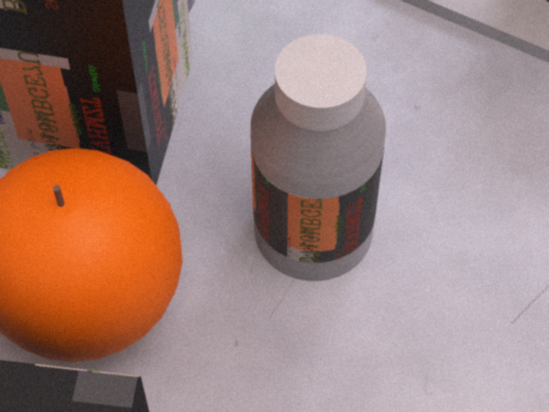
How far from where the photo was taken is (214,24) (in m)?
0.55

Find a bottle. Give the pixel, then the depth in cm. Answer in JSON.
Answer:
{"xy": [316, 160], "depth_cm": 41.5}

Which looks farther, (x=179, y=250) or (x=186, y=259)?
(x=186, y=259)

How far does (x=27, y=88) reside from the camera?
17.86 inches

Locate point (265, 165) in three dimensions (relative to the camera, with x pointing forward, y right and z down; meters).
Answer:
(0.426, -0.003, -0.014)

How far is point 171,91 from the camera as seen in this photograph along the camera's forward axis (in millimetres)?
500

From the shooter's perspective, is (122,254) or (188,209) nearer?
(122,254)

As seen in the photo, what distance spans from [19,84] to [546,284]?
8.38 inches

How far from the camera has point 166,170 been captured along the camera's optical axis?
50.7 cm

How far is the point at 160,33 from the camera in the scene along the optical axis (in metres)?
0.46

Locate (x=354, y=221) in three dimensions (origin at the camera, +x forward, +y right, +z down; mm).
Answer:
(450, 29, 5)

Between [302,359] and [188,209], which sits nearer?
[302,359]

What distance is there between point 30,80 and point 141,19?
50mm

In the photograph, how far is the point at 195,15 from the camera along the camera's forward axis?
549mm

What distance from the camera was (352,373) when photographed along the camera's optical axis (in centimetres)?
46.1

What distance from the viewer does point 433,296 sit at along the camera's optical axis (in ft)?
1.56

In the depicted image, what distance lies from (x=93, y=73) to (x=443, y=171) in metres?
0.15

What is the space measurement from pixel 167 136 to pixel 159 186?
0.071 feet
